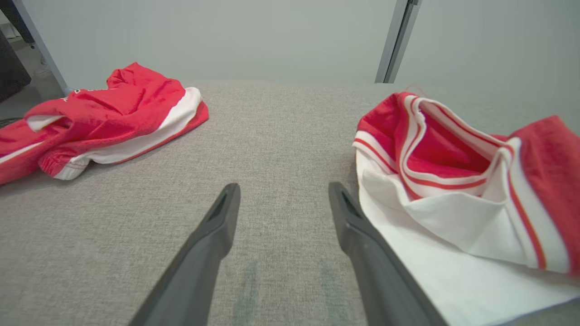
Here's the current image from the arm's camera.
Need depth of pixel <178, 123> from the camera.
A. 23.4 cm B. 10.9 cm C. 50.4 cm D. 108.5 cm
A.
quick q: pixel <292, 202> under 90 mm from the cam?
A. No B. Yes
A.
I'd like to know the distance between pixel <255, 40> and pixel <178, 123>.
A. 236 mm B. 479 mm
B.
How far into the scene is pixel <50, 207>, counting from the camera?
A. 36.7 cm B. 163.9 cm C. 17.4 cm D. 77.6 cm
C.
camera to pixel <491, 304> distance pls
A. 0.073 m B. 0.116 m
B.
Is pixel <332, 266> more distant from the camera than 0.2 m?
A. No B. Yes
A.
